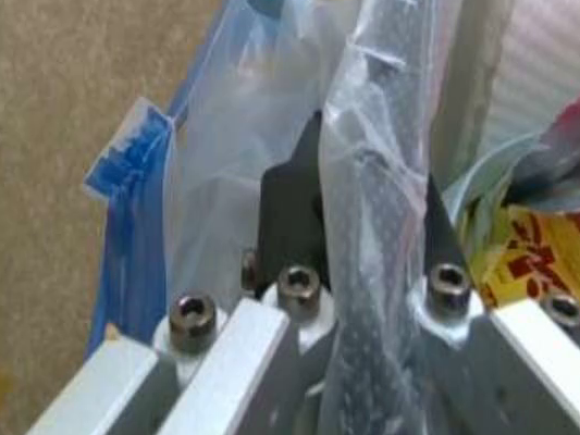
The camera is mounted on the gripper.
Seen from the camera, the spot at pixel (102,101) lies at a depth of 47.4cm.
The Euclidean distance from the spot at pixel (16,342) to the spot at pixel (45,122) measures 14.1cm.
The range from the camera to the spot at pixel (156,69) is 48.8cm.
